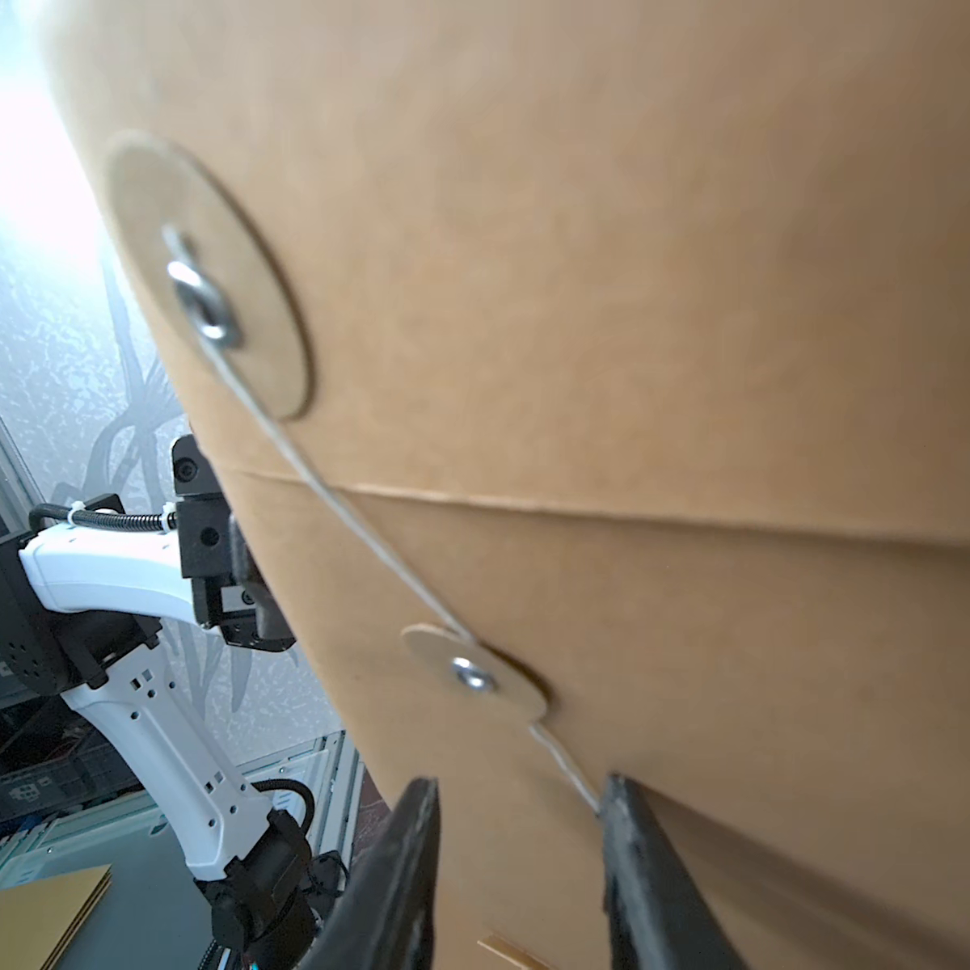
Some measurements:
To line the gripper up with the ribbed hose at (99, 520), it needs to move 28.9 cm left.
The forward distance from the fingertips along the tool axis to the ribbed hose at (99, 520) is 26.2 cm.
